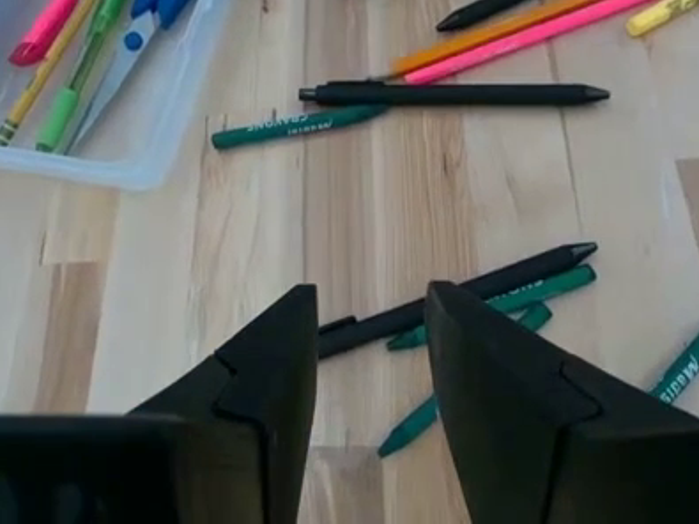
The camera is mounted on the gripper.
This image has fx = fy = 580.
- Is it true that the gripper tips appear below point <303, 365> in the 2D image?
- No.
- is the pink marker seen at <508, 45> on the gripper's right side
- yes
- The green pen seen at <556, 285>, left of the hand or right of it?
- Confirmed: right.
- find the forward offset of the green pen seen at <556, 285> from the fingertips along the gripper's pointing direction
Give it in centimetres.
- The green pen seen at <556, 285>: 11.0 cm.
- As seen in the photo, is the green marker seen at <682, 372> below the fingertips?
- Yes.
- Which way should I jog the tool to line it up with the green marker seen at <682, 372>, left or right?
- Right.
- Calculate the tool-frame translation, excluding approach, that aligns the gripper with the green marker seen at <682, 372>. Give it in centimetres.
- It's 12.2 cm to the right and 7.2 cm down in the gripper's frame.
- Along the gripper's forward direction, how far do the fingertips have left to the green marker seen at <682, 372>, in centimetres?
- Close to 8.1 cm.
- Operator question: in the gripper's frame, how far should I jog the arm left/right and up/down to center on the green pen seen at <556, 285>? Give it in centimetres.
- Aligning the claw with the green pen seen at <556, 285> in the gripper's frame takes 8.4 cm to the right and 5.1 cm down.
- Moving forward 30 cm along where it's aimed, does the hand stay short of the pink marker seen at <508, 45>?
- no
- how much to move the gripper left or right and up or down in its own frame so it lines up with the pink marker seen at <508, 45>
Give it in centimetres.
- The sideways and vertical offset from the gripper's axis to the pink marker seen at <508, 45> is 8.0 cm to the right and 3.6 cm up.
